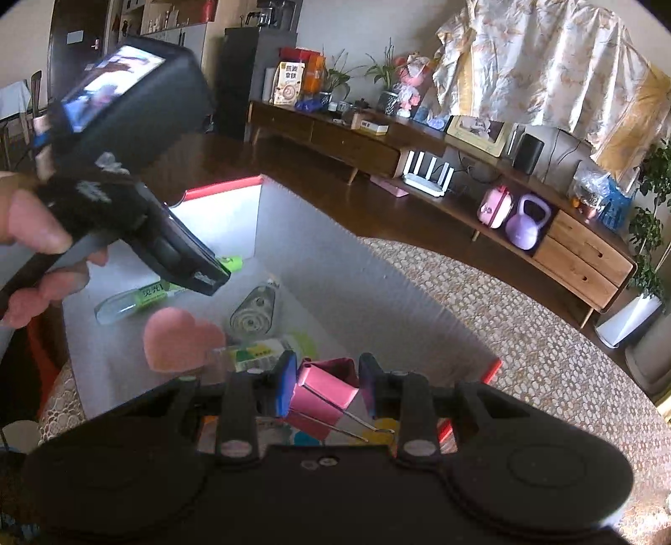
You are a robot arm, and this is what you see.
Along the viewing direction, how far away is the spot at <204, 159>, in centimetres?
about 178.5 centimetres
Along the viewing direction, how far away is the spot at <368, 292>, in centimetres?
about 24.7 centimetres
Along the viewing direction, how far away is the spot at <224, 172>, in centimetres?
about 169.5 centimetres
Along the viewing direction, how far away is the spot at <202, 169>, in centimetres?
about 168.0 centimetres
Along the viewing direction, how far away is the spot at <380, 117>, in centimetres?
about 151.5 centimetres
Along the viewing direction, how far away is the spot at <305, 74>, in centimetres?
about 177.5 centimetres
